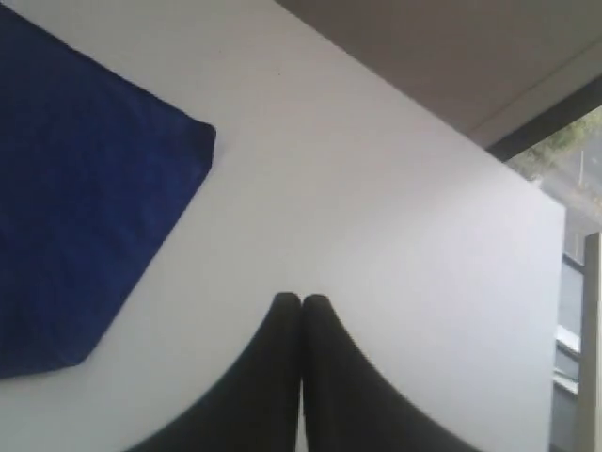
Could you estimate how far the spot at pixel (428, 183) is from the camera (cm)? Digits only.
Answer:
52
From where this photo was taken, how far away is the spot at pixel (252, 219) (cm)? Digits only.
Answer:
41
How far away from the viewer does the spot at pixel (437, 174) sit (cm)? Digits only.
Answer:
53
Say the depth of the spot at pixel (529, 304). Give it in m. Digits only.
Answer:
0.50
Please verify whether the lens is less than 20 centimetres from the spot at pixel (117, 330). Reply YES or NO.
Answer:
NO
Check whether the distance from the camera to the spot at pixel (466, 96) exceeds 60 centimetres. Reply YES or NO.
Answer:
YES
